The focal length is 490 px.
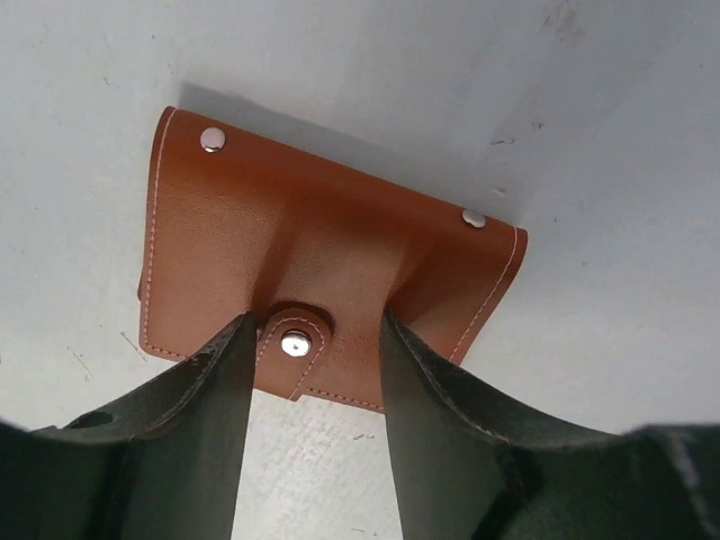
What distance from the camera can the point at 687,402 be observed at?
0.165 metres

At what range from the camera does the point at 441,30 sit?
0.392 feet

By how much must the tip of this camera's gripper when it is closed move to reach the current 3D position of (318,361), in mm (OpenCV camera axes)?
(1, 12, 4)

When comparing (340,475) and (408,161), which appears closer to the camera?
(408,161)

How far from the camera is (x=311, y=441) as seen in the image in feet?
0.641

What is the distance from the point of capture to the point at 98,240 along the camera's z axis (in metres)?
0.159

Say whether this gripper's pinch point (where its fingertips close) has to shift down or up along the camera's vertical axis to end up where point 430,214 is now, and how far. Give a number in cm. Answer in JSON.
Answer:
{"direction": "up", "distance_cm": 3.2}

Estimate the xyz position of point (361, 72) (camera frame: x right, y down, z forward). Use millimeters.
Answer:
(0, -51, 126)

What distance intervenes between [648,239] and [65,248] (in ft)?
0.605

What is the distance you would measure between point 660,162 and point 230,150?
111 millimetres

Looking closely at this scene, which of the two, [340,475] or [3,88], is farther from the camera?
[340,475]

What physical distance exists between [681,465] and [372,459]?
0.176 m

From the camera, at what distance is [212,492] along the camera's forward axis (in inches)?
3.40

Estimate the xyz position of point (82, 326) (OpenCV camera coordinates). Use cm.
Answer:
(-10.8, 2.2, 17.9)

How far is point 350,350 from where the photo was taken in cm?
15.3

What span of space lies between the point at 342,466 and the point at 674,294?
0.134 m

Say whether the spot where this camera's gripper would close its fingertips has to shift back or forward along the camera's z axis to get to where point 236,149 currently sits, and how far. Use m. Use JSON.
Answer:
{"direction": "back", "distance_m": 0.023}

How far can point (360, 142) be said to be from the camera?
5.30 inches

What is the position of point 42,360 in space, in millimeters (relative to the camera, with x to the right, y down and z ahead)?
(-133, 38, 191)

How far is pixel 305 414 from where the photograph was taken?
0.188 m

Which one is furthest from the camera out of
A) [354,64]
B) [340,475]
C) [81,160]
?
[340,475]

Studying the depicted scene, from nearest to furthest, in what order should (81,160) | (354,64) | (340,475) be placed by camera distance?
(354,64) < (81,160) < (340,475)

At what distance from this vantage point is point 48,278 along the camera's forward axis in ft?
0.557

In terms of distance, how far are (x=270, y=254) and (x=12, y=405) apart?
16.5cm

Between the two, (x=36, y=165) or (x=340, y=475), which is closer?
(x=36, y=165)

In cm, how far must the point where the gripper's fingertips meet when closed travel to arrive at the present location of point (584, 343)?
8.5

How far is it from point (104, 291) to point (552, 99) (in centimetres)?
15.7
